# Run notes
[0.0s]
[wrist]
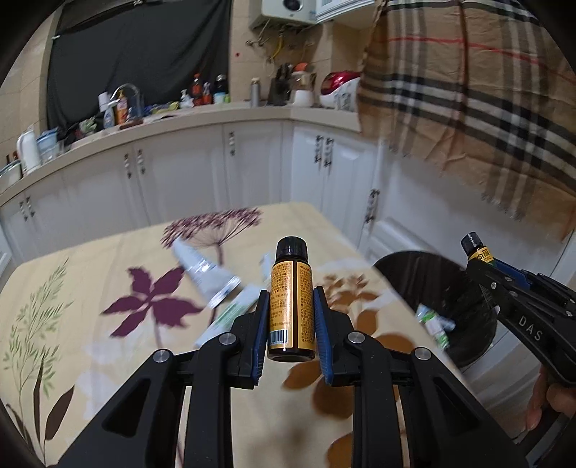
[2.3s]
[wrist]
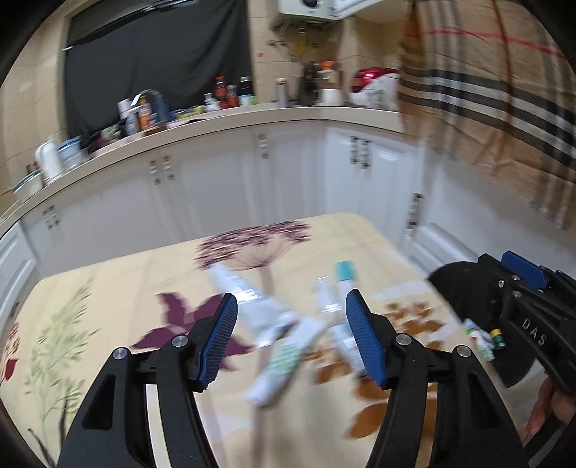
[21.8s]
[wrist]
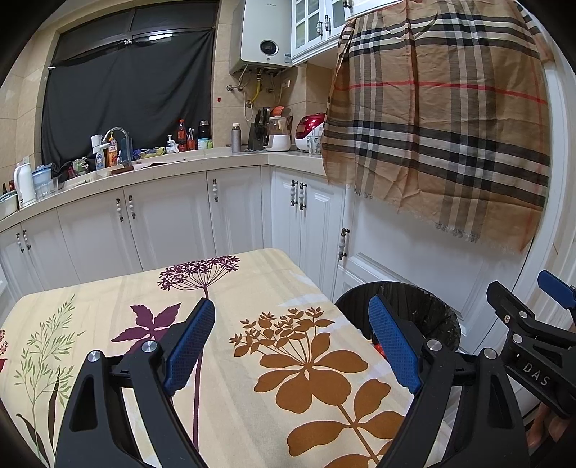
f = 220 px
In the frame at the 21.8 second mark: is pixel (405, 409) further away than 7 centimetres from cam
yes
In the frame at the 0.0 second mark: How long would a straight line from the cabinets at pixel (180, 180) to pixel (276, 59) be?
110.3 centimetres
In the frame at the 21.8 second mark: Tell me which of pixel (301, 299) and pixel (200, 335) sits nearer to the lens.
pixel (200, 335)
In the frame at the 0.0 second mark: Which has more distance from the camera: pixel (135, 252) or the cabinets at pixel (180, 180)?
the cabinets at pixel (180, 180)
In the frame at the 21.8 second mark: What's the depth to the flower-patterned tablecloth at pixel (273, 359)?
23.3 centimetres
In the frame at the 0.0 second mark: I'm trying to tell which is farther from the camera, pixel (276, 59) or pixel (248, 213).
pixel (276, 59)
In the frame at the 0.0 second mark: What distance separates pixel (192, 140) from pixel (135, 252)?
77.4 centimetres
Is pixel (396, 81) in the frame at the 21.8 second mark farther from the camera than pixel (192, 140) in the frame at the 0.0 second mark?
no
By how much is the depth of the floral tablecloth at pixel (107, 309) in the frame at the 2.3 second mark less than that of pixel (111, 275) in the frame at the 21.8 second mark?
67.8 centimetres
